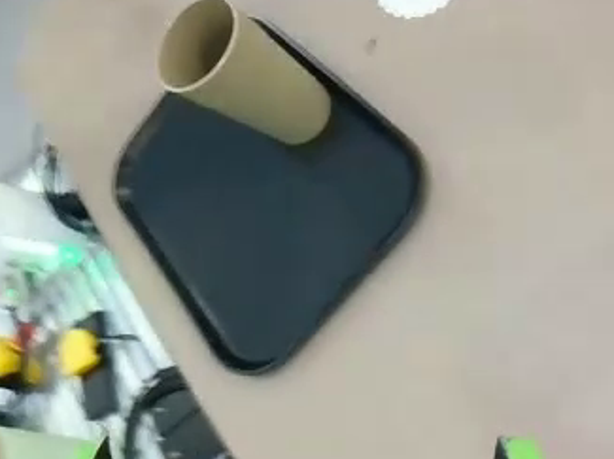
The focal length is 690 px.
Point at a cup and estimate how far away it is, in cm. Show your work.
Position in the image: (291, 110)
Opposite edges: (228, 116), (267, 34)
Apparent span = sqrt((267 - 228)**2 + (116 - 34)**2) = 91 px
Physical span ~ 7.5 cm
Depth = focal length * physical span / apparent span = 690 * 7.5 / 91 = 56.9 cm
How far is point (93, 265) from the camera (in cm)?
100.5
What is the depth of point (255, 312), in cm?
62.8
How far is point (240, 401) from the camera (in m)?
0.620
